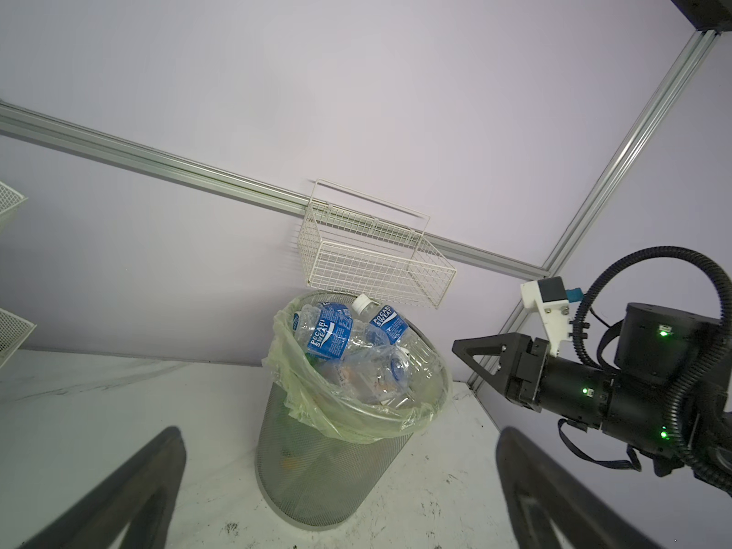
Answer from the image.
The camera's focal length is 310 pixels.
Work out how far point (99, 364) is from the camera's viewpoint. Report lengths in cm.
56.1

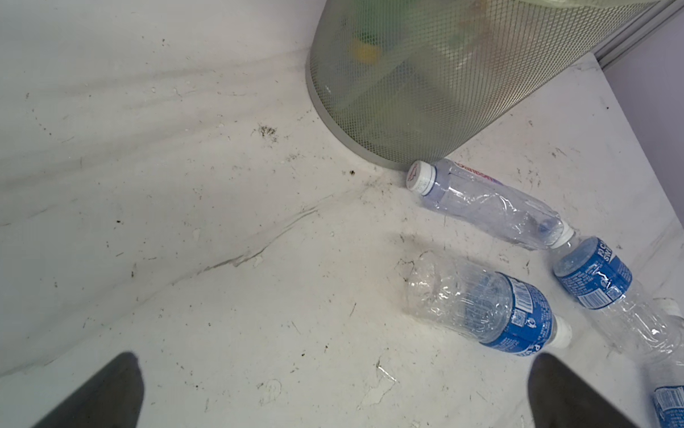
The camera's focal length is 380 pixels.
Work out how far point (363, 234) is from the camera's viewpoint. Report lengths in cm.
39.6

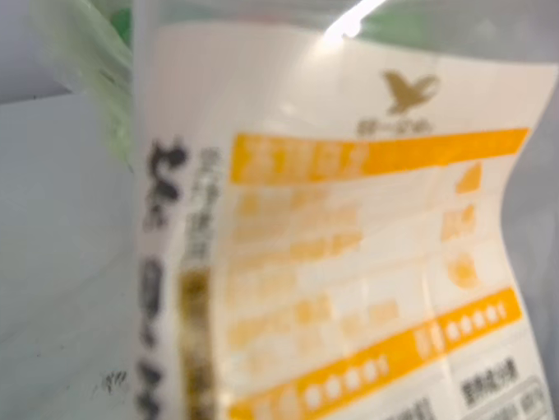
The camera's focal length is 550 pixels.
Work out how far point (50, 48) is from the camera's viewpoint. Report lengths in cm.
31.3

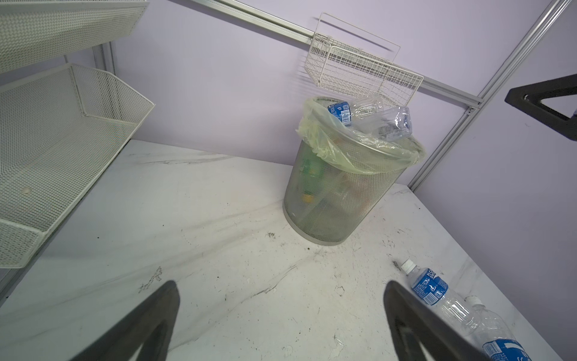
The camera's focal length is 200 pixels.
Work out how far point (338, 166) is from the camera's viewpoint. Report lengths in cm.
38.3

